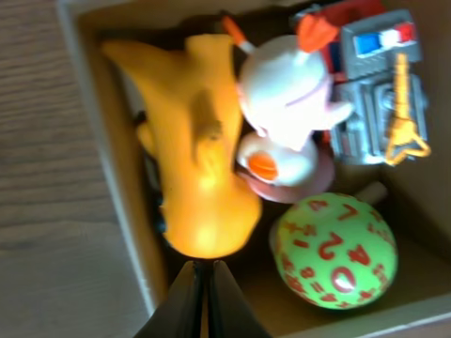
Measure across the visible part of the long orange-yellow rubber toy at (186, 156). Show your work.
Real size ≈ 12.1 cm
Edge pixels: (168, 50), (204, 258)
Size in pixels = √((204 − 168)² + (258 − 50)²) = 211 px
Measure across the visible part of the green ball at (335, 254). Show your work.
Real size ≈ 6.4 cm
Edge pixels: (316, 195), (354, 308)
Size in pixels = √((354 − 316)² + (308 − 195)²) = 119 px
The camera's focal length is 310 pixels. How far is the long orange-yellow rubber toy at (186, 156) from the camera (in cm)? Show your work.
Distance = focal length × real size / size in pixels = 310 × 12.1 / 211 = 17.8 cm
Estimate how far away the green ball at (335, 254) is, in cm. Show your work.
Distance = focal length × real size / size in pixels = 310 × 6.4 / 119 = 16.7 cm
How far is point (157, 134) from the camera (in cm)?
17.2
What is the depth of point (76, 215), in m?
0.242
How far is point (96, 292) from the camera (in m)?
0.257
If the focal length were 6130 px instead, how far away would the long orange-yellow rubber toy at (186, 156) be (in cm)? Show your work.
Distance = focal length × real size / size in pixels = 6130 × 12.1 / 211 = 351.5 cm
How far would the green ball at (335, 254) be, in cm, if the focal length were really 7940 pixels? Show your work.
Distance = focal length × real size / size in pixels = 7940 × 6.4 / 119 = 427.0 cm
